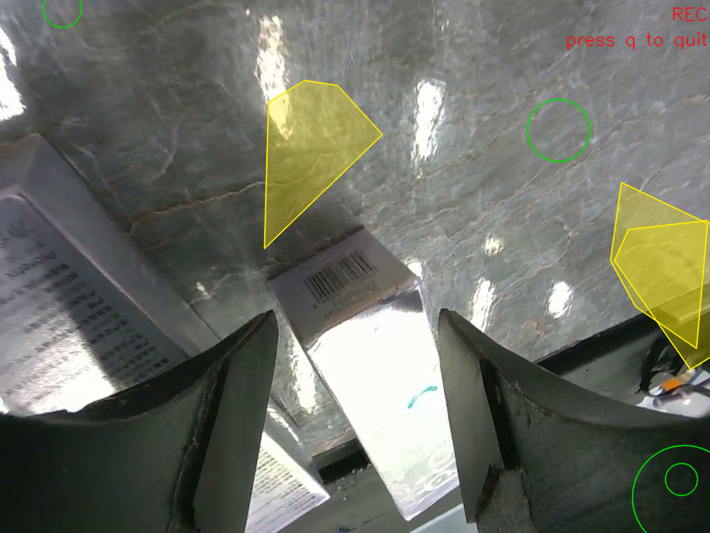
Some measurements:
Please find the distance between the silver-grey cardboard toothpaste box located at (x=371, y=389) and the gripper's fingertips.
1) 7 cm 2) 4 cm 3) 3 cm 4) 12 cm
3)
